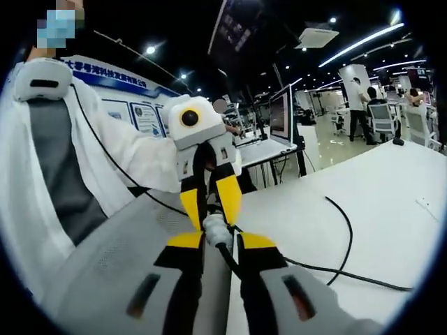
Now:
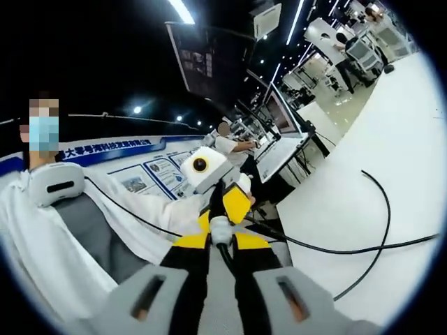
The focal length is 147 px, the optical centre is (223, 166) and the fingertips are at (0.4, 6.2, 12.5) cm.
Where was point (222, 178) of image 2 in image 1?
[209, 140]
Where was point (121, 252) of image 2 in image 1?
[71, 175]
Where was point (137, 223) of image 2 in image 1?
[99, 151]
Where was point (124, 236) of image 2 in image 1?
[81, 159]
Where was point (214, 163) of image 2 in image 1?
[207, 121]
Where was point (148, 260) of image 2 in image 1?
[94, 195]
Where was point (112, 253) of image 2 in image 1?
[61, 172]
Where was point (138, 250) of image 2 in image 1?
[88, 179]
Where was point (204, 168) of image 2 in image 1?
[193, 123]
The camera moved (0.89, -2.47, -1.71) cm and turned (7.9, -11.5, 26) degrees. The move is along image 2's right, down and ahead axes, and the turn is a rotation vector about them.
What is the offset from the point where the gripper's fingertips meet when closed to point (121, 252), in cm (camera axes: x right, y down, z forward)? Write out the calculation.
In image 1: (71, 175)
Lens distortion: too large to triangulate
Estimated depth ~ 18.9 cm
Right of the camera ~ -19.0 cm
Down from the camera ~ 15.9 cm
Offset = (right, down, depth) - fingertips = (-19.0, 15.9, 18.9) - (0.4, 6.2, 12.5) = (-19.4, 9.7, 6.4) cm
Between the fingers? no
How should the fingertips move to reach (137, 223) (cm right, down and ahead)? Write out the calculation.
In image 1: (99, 151)
Lens distortion: too large to triangulate
Estimated depth ~ 27.7 cm
Right of the camera ~ -19.7 cm
Down from the camera ~ 13.0 cm
Offset = (right, down, depth) - fingertips = (-19.7, 13.0, 27.7) - (0.4, 6.2, 12.5) = (-20.1, 6.8, 15.2) cm
Between the fingers? no
